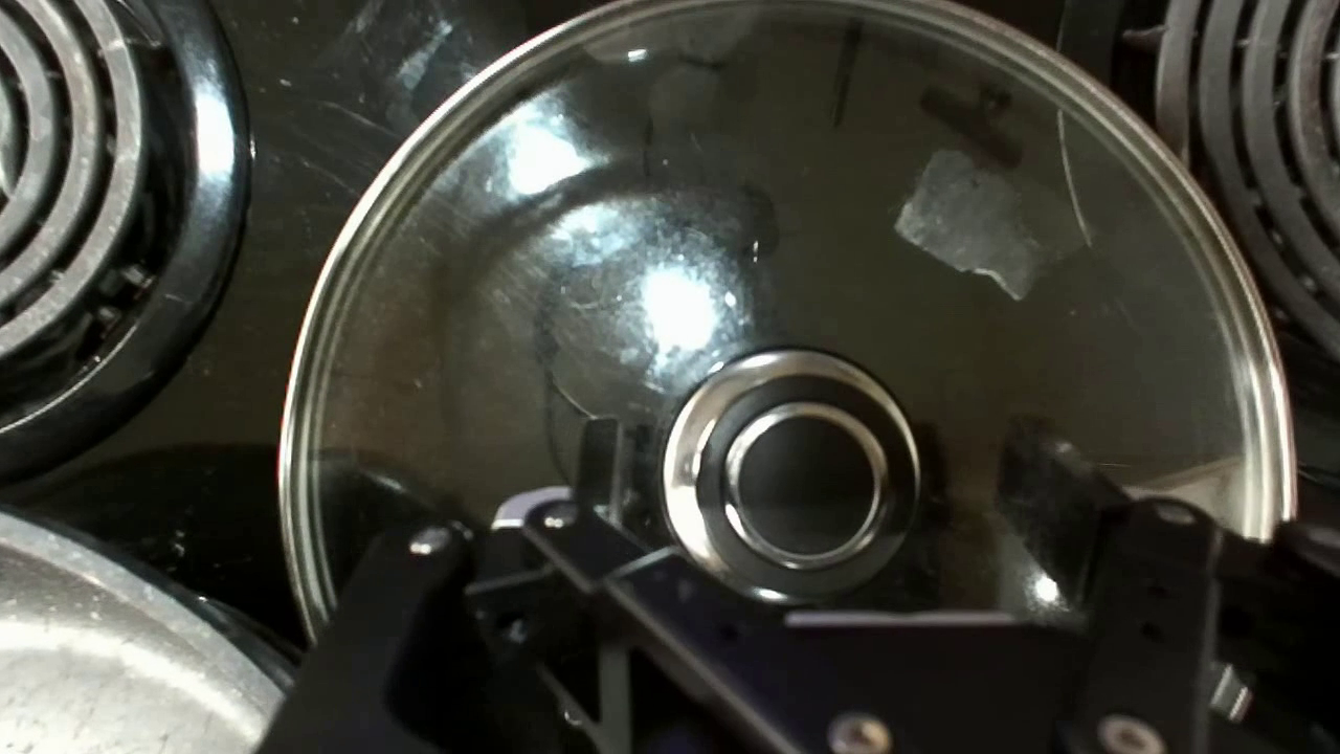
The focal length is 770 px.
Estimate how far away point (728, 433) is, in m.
0.19
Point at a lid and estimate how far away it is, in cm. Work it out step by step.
Position in the image: (783, 231)
Endpoints: (306, 318), (1257, 297)
Apparent span = sqrt((1257 - 306)^2 + (318 - 297)^2) = 951 px
True span: about 24.4 cm
Distance = focal length * true span / apparent span = 770 * 24.4 / 951 = 19.8 cm
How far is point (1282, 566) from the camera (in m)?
0.11
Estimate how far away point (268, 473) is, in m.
0.22
